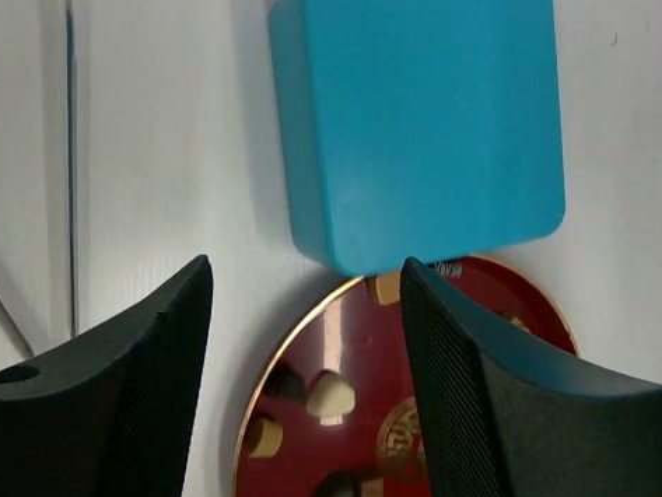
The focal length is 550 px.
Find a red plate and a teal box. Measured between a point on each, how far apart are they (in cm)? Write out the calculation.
Red plate: at (349, 336), depth: about 39.5 cm
Teal box: at (417, 81), depth: about 33.4 cm
Offset across the image: about 17.4 cm
Depth offset = 39.5 - 33.4 = 6.1 cm
Total distance = sqrt(offset across the image^2 + depth offset^2) = sqrt(17.4^2 + 6.1^2) = 18.4 cm
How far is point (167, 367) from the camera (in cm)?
9.8
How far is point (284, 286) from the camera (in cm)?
37.9
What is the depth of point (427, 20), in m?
0.334
